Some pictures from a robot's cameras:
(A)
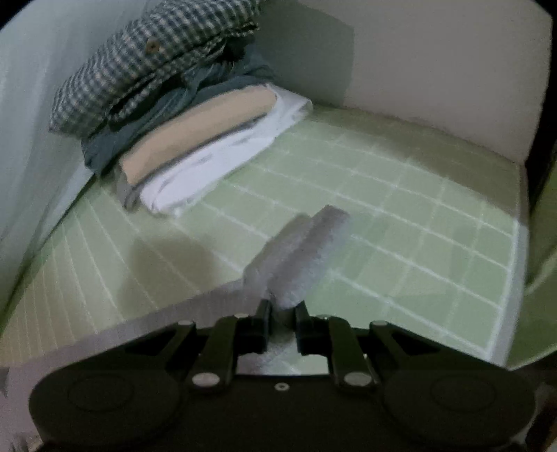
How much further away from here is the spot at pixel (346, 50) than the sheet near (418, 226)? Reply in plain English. by 6.1cm
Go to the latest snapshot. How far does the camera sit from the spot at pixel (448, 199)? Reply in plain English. Its depth is about 20.6cm.
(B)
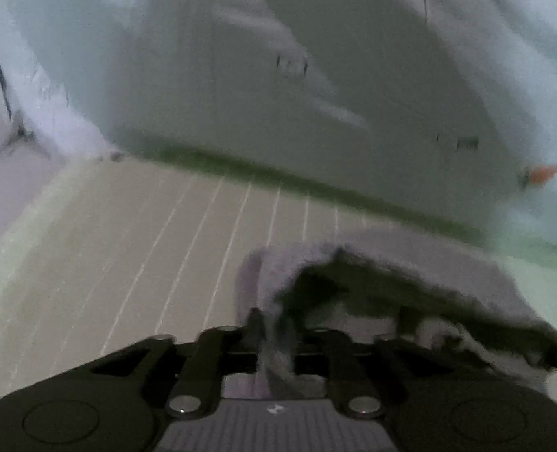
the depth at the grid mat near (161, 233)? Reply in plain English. Somewhere near 28.0cm.
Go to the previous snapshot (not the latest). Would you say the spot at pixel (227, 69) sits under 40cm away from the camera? Yes.
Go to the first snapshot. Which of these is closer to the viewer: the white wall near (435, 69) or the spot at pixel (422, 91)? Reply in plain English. That's the white wall near (435, 69).
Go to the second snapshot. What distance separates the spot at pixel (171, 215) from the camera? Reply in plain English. Looks like 30.1cm.
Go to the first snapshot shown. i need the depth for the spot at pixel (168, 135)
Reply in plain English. Close to 23.5cm.
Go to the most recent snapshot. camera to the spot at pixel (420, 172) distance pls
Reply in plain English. I'd say 35.7cm.
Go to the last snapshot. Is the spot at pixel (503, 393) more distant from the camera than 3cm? Yes.
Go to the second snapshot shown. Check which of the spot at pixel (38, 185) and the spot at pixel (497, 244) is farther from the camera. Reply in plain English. That's the spot at pixel (497, 244).
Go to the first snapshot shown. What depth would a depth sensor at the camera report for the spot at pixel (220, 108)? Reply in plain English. 25.0cm from the camera.
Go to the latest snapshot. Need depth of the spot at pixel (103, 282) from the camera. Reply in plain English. I'd estimate 22.8cm.
